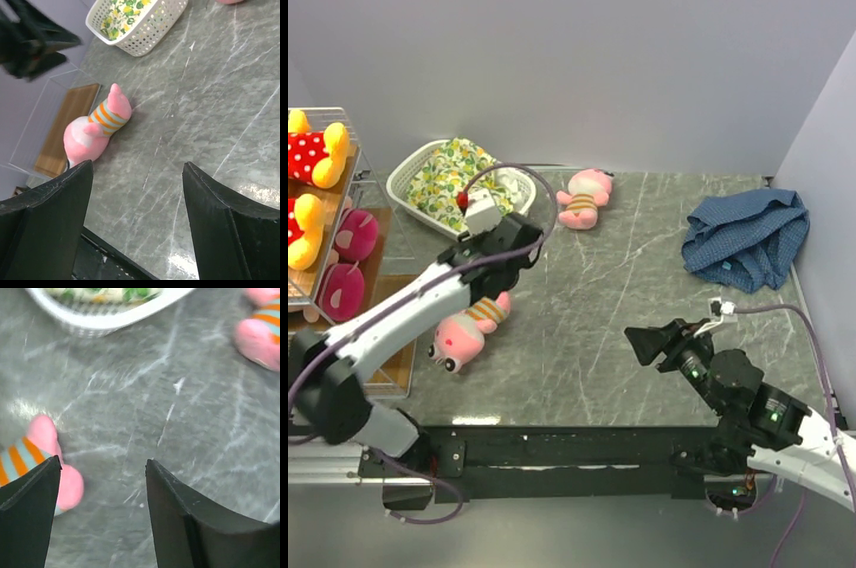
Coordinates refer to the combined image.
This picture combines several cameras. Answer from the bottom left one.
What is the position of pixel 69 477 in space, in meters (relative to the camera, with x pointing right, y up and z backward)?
(-0.065, -0.046, -0.246)

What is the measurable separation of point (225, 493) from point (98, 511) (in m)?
0.169

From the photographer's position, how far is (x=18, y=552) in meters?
0.084

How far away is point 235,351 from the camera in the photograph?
394 mm

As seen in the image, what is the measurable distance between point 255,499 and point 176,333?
246mm

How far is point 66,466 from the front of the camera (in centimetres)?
25.1

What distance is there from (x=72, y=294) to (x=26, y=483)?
26.1 centimetres

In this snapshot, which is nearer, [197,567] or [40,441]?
[197,567]

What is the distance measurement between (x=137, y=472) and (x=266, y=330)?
23.2 cm

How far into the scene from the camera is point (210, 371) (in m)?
0.381

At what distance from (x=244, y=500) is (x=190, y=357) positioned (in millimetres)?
205

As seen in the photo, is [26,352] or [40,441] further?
[26,352]

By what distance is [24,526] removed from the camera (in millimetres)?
90

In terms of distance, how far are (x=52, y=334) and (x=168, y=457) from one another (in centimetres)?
21.1

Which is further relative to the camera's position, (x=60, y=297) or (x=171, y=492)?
(x=60, y=297)

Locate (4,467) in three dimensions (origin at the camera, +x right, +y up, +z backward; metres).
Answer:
(-0.127, -0.037, -0.245)

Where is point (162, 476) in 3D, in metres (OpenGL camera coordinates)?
(0.009, -0.020, -0.115)

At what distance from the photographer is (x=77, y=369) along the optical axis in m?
0.333

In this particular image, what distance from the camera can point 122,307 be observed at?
1.096 ft

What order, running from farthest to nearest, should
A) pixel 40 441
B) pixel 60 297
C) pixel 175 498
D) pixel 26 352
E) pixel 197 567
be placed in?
pixel 26 352
pixel 60 297
pixel 40 441
pixel 175 498
pixel 197 567

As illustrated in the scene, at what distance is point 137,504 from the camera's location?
33.8 centimetres

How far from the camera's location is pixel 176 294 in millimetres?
278

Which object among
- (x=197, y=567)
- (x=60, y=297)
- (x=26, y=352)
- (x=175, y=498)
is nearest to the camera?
(x=197, y=567)
